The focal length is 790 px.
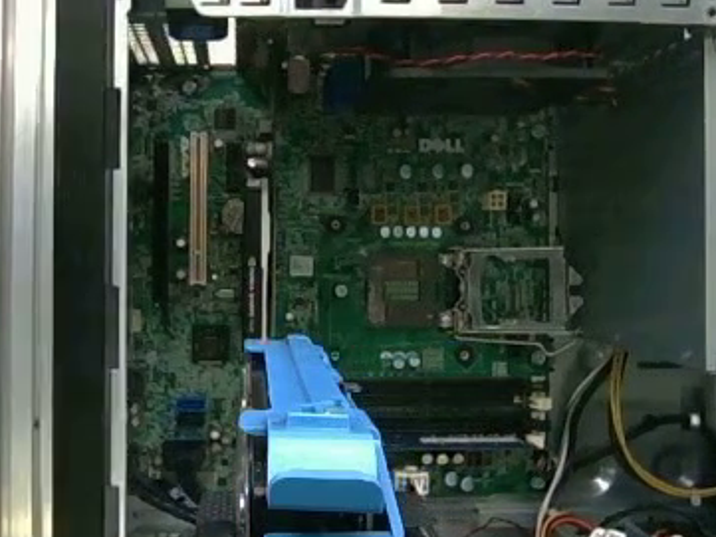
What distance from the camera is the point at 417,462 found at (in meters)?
0.46

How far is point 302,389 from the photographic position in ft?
0.56

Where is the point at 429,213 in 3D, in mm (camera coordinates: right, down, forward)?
(40, -32, 462)

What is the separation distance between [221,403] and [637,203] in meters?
0.24

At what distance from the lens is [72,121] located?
28.0cm

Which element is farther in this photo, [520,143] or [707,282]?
[520,143]

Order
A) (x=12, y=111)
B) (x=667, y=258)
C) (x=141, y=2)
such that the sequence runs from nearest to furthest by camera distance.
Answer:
(x=141, y=2) → (x=667, y=258) → (x=12, y=111)

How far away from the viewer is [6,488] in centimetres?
45.1

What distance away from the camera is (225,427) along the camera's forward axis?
446 mm

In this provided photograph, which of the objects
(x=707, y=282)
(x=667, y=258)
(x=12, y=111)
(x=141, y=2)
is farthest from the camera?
(x=12, y=111)

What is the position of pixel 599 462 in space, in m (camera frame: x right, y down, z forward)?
(0.140, 0.114, 0.489)

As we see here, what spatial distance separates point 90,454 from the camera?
28.7 centimetres

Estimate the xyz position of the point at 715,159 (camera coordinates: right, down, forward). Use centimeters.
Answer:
(14.3, -4.5, 33.6)

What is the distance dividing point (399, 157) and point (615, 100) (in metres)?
0.12

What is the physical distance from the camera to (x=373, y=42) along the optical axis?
1.047 ft

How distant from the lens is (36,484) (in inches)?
17.83

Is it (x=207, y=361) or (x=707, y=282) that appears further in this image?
(x=207, y=361)

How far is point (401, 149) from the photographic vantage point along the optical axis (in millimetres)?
459

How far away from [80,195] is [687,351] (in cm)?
25.7

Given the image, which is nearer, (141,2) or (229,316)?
(141,2)

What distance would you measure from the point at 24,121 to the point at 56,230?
199 millimetres

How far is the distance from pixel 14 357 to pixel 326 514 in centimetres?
37.6

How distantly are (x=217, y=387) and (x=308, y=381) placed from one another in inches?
11.08
